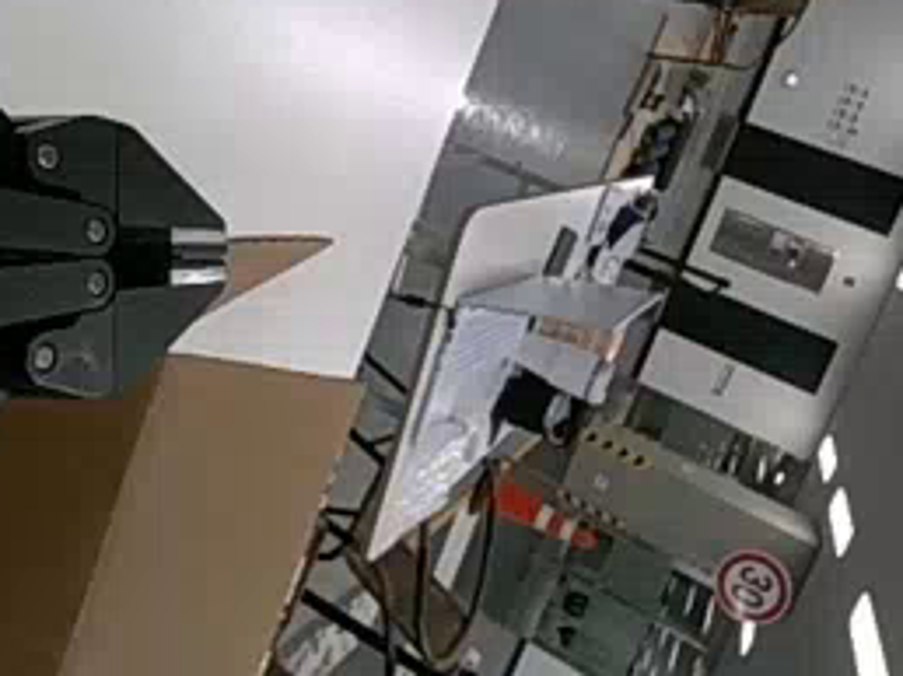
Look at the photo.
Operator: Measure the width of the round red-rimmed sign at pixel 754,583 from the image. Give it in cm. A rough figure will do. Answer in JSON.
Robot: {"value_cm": 41}
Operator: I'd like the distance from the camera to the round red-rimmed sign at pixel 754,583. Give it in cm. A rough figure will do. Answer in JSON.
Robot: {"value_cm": 459}
